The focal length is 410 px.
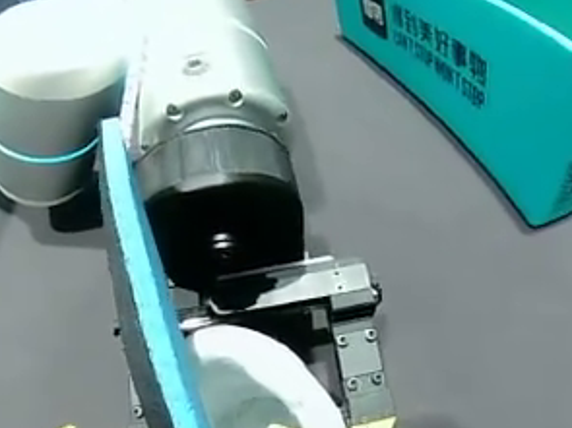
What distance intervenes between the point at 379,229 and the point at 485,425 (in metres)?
0.152

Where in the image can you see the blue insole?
(132, 283)

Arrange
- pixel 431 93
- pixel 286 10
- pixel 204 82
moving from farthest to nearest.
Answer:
pixel 286 10, pixel 431 93, pixel 204 82

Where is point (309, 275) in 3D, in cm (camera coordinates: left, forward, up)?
(-1.1, 18.8, -2.8)

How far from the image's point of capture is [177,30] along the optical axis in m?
0.243

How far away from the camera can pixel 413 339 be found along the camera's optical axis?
0.233 meters

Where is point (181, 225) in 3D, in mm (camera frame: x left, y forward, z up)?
(38, 145, -4)

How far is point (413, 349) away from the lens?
229 mm

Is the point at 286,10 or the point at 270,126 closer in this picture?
the point at 270,126

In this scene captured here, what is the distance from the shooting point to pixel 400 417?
0.663ft

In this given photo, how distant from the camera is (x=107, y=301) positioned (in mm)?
285

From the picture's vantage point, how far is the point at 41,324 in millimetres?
278

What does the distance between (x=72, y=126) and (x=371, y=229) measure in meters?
0.223

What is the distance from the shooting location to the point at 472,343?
0.225 m

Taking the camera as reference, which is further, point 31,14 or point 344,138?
point 344,138

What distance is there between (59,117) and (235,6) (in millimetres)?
150

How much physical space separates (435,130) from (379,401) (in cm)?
27.2

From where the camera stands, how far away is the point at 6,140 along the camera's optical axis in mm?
247
